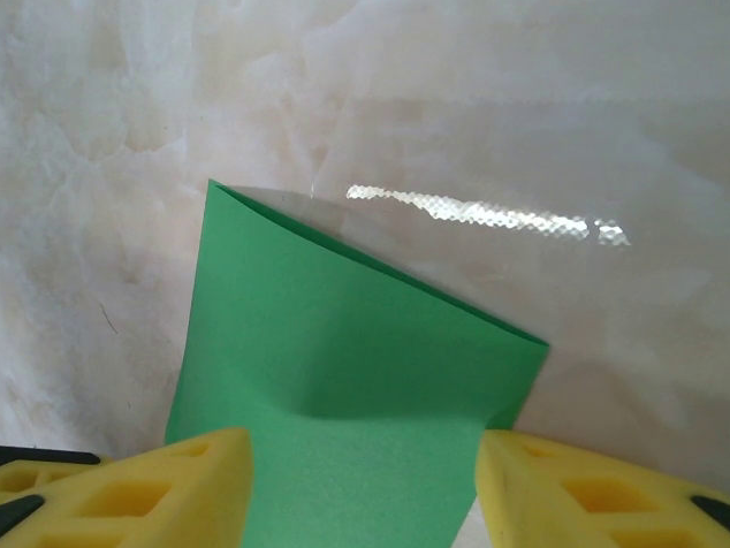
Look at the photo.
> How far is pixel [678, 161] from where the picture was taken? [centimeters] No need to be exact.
7
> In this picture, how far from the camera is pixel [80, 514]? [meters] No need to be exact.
0.06
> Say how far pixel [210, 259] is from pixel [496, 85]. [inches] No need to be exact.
3
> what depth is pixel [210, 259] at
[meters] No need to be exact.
0.13
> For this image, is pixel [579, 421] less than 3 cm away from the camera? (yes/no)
No
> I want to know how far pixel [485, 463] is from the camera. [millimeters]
89
